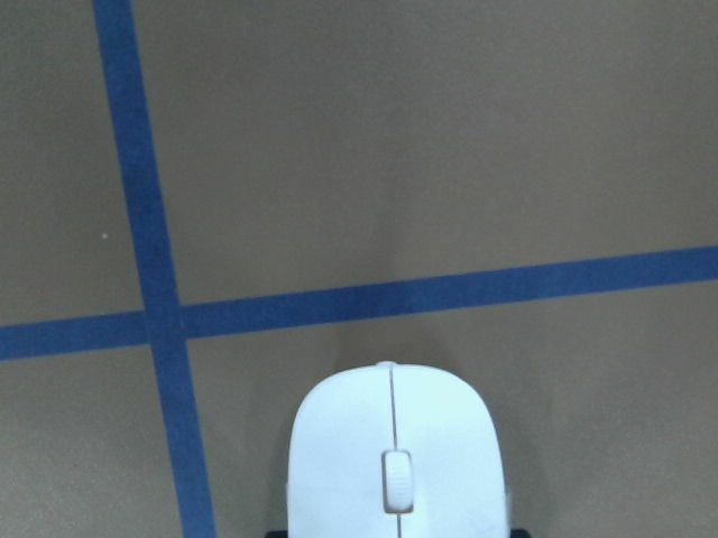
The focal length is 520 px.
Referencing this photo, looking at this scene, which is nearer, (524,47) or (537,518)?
(524,47)

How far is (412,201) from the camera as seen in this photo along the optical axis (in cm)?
14.4

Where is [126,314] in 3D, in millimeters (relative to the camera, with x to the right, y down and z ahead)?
(-66, 12, 148)

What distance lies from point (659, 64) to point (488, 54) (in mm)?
48

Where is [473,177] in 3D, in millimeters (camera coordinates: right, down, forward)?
(32, -26, 144)

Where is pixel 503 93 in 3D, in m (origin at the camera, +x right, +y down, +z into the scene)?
(0.039, -0.048, 0.141)

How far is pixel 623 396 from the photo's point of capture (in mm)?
155

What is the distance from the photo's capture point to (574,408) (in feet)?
0.504

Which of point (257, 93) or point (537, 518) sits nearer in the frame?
point (257, 93)

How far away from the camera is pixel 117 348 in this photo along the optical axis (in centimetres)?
14.9

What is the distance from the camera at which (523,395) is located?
0.500 feet

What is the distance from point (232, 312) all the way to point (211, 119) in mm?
53

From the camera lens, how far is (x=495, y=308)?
5.95 inches

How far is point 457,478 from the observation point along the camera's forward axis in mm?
133

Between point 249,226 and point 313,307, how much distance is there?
29mm

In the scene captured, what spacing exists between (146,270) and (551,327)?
0.384ft

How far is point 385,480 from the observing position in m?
0.130

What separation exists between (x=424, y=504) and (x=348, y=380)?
0.036m

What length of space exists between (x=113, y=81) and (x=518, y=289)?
0.126 metres

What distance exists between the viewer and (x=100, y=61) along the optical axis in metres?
0.138
